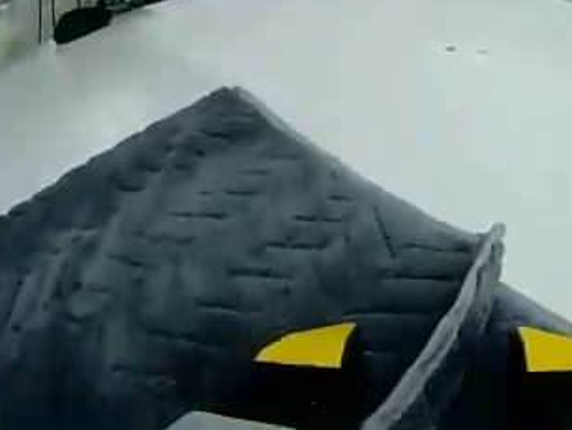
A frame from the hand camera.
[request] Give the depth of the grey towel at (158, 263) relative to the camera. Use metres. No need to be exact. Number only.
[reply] 0.16
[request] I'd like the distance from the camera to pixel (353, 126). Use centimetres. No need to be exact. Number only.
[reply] 24
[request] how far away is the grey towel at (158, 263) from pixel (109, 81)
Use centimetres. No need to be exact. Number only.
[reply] 25
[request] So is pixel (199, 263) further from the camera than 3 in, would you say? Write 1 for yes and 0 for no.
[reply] 1
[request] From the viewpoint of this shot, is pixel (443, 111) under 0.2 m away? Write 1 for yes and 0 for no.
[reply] 0
